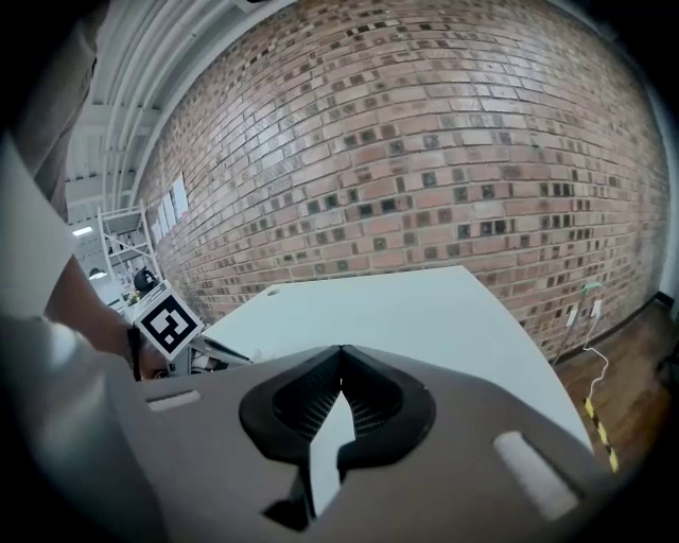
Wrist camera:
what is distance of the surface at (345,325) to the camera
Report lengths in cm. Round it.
33cm
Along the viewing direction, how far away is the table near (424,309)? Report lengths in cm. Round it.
31cm
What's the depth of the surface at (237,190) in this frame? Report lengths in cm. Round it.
65cm
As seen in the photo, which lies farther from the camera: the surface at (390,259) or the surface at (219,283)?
The surface at (219,283)
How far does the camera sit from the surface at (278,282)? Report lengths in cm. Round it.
75cm
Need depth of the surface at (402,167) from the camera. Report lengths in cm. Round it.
44cm
